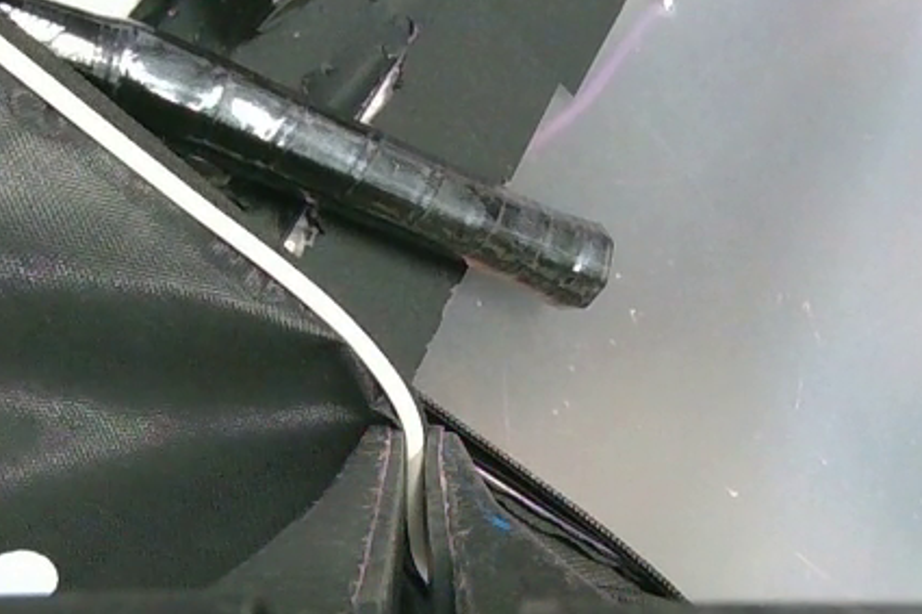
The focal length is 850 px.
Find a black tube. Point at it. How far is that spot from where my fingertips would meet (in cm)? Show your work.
Where the fingertips would meet: pixel (415, 451), depth ≈ 14.9 cm
Black tube: pixel (215, 111), depth ≈ 21.0 cm
Forward = object depth - fingertip depth = 21.0 - 14.9 = 6.1 cm
Right of the fingertips ≈ -5.0 cm
Down from the fingertips ≈ -7.7 cm
Distance = sqrt(forward^2 + right^2 + down^2) = sqrt(6.1^2 + (-5.0)^2 + (-7.7)^2) = 11.0 cm
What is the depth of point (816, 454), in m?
0.388
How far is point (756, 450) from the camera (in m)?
0.361
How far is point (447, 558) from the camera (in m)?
0.093
